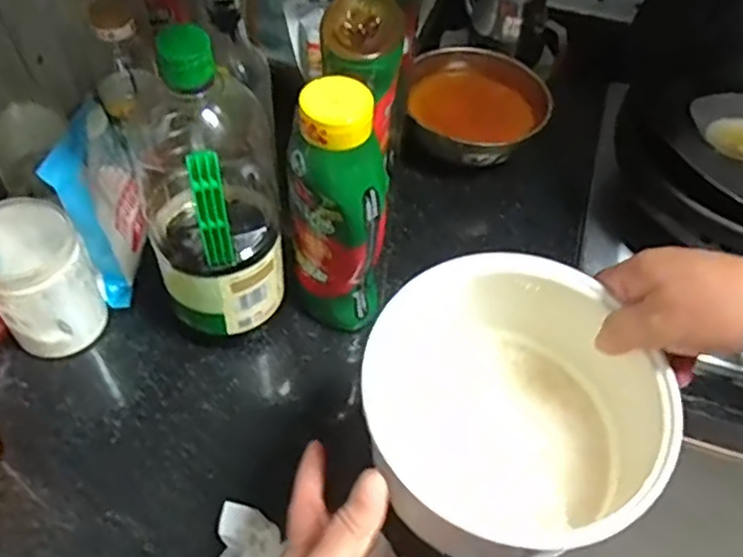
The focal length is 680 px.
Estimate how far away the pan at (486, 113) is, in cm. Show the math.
Edge pixels: (406, 107), (553, 107)
Physical size ≈ 17.1 cm
Size in the image = 553 - 406 = 147 px
Depth = focal length × physical size / size in the image = 680 × 17.1 / 147 = 79.1 cm
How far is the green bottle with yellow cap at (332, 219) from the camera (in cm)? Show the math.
Edge pixels: (337, 74), (337, 329)
Physical size ≈ 21.1 cm
Size in the image = 329 - 74 = 255 px
Depth = focal length × physical size / size in the image = 680 × 21.1 / 255 = 56.3 cm
